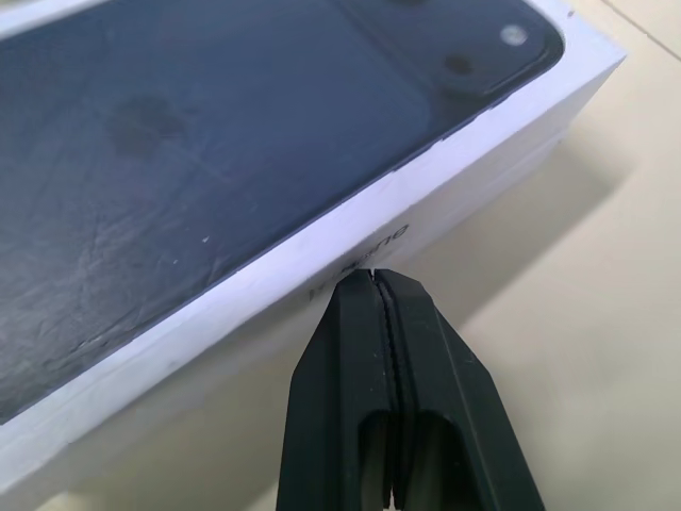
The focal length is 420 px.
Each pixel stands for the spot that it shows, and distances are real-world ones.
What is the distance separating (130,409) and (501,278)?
0.103m

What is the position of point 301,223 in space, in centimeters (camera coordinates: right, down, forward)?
(-0.7, -0.6, 8.3)

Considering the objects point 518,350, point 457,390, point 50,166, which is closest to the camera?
point 457,390

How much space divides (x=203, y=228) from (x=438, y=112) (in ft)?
0.188

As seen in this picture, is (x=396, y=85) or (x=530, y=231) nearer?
(x=396, y=85)

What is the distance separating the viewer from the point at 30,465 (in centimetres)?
6.7

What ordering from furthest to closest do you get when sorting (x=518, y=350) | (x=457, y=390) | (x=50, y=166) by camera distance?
(x=518, y=350) > (x=50, y=166) > (x=457, y=390)

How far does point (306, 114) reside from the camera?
93mm

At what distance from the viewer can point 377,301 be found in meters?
0.079

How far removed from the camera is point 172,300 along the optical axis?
0.249ft

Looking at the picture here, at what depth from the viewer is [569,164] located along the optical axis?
146 mm

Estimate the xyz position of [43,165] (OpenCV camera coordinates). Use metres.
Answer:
(-0.060, -0.018, 0.085)

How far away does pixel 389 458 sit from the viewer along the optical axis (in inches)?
2.44

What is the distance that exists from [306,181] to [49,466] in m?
0.068

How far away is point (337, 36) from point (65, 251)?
7.7 centimetres

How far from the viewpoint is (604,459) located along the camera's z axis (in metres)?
0.106

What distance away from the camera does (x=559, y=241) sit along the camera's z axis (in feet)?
0.438

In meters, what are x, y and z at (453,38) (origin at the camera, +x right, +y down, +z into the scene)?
(0.030, -0.054, 0.104)

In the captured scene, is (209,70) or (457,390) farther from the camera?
(209,70)

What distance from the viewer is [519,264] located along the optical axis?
129mm

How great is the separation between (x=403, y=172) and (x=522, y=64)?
0.045 m

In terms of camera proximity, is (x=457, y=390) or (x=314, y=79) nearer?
(x=457, y=390)

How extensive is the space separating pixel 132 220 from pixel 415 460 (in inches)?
2.61
